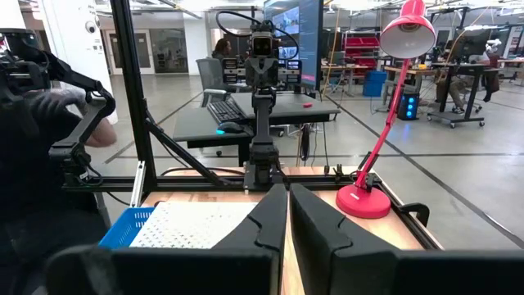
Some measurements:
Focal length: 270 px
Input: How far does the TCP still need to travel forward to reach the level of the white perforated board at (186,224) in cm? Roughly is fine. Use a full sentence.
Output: In the gripper's forward direction, the gap from the tips to the white perforated board at (186,224) measures 30 cm.
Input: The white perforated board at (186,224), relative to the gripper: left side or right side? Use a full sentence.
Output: Relative to the end effector, the white perforated board at (186,224) falls on the left.
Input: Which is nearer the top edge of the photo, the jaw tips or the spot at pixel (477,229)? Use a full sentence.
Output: The jaw tips are closer to the top edge than the spot at pixel (477,229).
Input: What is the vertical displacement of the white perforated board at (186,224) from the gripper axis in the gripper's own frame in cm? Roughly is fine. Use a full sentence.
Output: In the gripper's frame, the white perforated board at (186,224) sits relative to its pointing line, up or down, at 24 cm down.
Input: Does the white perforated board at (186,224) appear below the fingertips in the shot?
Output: Yes.
